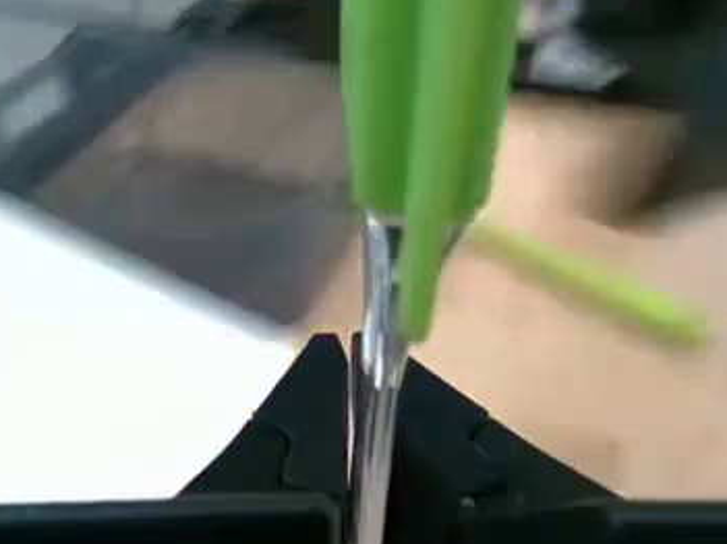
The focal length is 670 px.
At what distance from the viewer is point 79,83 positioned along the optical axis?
38.3cm

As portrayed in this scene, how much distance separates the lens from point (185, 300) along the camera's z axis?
0.224m

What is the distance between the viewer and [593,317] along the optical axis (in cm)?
33.8

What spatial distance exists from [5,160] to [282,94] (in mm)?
194

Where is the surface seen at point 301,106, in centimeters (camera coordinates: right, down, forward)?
(-4.3, -11.3, 44.9)

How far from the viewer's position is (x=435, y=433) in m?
0.073

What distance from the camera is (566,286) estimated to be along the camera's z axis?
35.3 cm

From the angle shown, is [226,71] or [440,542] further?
[226,71]

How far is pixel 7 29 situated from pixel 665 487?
2839 millimetres

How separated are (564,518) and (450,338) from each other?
0.285 m

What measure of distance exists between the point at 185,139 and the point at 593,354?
27.6 centimetres

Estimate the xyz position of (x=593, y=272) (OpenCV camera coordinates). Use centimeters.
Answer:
(11.5, 0.0, 35.7)

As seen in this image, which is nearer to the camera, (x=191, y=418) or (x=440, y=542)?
(x=440, y=542)

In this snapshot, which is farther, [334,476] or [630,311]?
[630,311]

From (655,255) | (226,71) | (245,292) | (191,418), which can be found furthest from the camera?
(226,71)

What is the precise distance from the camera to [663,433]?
292 millimetres

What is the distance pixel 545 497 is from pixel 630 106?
1.549 feet

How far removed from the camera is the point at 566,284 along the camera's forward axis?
0.355m

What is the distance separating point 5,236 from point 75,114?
0.508 feet

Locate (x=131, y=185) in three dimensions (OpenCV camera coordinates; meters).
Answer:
(-0.144, -0.054, 0.400)

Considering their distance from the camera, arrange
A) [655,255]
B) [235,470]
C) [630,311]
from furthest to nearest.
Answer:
1. [655,255]
2. [630,311]
3. [235,470]

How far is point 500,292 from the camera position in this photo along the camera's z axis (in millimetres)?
349

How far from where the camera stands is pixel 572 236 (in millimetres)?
383
